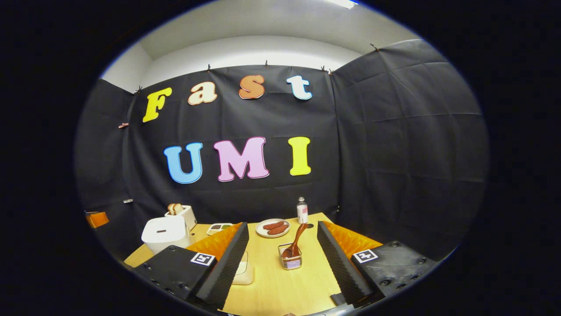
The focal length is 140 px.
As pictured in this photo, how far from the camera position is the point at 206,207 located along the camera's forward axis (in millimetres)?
841

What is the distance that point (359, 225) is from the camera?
875mm

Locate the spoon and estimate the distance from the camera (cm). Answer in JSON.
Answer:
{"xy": [297, 238], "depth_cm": 42.7}

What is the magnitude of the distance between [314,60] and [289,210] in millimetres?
1736

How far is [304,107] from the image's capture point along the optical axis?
105.2 centimetres

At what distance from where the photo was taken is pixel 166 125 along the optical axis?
0.743 meters

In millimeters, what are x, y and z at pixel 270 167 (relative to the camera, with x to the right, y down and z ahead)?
(-79, 49, 963)

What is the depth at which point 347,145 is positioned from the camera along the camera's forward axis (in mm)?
1050

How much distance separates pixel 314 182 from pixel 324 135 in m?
0.436

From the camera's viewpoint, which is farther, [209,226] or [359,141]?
[359,141]

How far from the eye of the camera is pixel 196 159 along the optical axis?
2.710 feet

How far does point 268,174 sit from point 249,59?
3.965ft

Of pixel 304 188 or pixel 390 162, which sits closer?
pixel 390 162

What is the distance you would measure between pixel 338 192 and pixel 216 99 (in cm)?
128.0

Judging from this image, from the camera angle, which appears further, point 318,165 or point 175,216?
point 318,165

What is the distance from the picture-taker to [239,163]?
908 millimetres

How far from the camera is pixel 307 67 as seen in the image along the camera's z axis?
1090mm

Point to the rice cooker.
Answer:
[165,234]

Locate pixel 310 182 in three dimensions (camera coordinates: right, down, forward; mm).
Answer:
(219, 183, 1042)
